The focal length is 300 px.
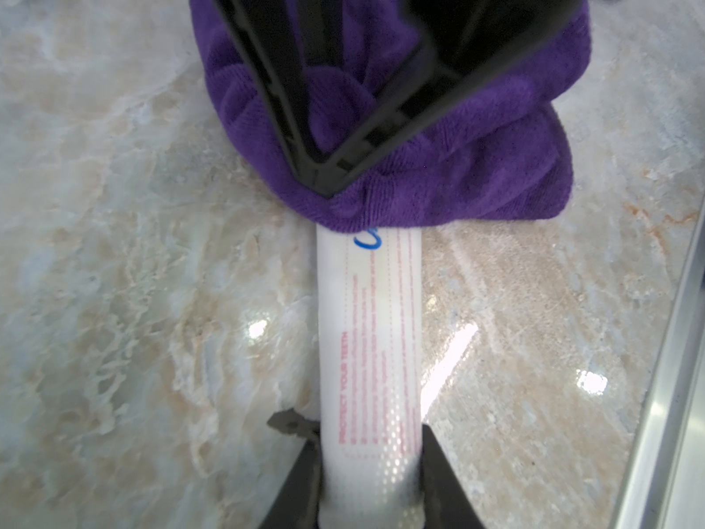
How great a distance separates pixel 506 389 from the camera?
0.113 m

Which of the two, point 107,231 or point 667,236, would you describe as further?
point 667,236

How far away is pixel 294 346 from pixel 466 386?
0.218 ft

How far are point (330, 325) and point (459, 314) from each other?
0.056m

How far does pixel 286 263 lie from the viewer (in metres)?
0.113

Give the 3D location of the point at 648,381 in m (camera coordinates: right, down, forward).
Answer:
(0.134, 0.050, 0.124)

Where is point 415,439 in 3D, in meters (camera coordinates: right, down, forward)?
(0.018, 0.047, 0.084)

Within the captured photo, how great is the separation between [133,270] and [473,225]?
132 mm

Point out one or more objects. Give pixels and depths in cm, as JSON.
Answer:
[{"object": "toothpaste tube", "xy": [370, 348], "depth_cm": 9.0}, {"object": "purple cloth", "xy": [458, 183], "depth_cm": 10.6}]

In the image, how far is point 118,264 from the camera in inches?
4.13

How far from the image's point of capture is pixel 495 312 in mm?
121

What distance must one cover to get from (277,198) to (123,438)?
0.086 m

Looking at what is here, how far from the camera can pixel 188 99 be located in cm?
12.4

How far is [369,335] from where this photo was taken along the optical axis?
9.1 cm

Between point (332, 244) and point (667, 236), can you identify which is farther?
point (667, 236)

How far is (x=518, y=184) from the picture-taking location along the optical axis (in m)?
0.110

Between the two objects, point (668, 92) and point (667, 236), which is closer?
point (667, 236)

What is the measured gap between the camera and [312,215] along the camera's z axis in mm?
104
